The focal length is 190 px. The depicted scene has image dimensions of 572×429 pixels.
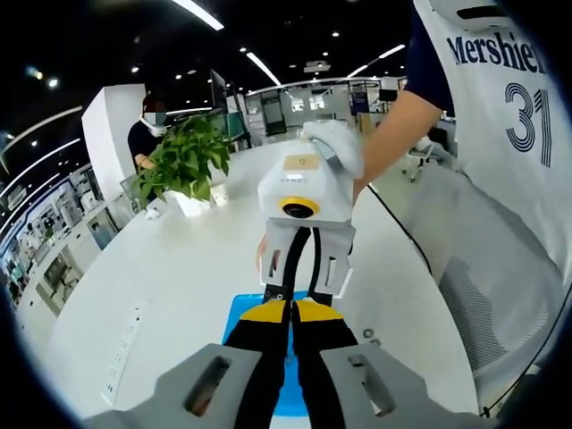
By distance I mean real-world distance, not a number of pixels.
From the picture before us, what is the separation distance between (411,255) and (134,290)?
0.65 metres

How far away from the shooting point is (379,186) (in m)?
2.33

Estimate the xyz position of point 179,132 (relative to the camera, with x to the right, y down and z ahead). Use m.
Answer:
(-0.371, -0.281, 0.512)

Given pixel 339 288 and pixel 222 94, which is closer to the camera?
pixel 339 288

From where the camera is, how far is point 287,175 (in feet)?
0.40

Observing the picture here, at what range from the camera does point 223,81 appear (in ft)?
4.84

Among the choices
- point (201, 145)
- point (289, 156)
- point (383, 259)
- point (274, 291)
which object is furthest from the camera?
point (201, 145)

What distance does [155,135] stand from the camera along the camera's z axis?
41.97 inches

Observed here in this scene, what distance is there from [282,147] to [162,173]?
1.04m

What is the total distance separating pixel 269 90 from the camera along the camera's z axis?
16.476 feet

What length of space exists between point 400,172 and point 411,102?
2854mm

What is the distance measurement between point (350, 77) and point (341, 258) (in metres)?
6.51

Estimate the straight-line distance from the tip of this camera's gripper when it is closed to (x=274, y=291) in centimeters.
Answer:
5.3

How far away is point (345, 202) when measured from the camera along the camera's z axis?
136mm

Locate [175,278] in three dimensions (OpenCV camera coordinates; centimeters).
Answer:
(-26.8, 14.6, 36.9)

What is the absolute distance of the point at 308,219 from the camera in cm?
14.6

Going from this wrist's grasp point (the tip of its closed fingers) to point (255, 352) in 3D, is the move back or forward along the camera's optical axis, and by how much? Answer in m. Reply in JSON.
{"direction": "back", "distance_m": 0.062}

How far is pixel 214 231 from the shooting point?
51.9 cm

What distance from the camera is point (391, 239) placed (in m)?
0.36

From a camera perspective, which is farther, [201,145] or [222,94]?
[222,94]

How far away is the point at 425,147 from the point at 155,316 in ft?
9.07

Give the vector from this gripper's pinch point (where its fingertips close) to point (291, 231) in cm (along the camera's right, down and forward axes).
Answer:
(-0.1, -4.5, 6.3)

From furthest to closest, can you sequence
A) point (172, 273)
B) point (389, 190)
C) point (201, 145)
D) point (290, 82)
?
point (290, 82), point (389, 190), point (201, 145), point (172, 273)

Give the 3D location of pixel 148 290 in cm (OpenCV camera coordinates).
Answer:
(-34.3, 18.0, 34.0)

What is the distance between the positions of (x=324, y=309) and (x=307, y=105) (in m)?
6.20

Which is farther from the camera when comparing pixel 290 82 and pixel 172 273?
pixel 290 82

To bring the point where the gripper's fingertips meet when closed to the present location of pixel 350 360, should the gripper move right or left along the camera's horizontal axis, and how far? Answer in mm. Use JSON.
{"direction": "right", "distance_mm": 18}
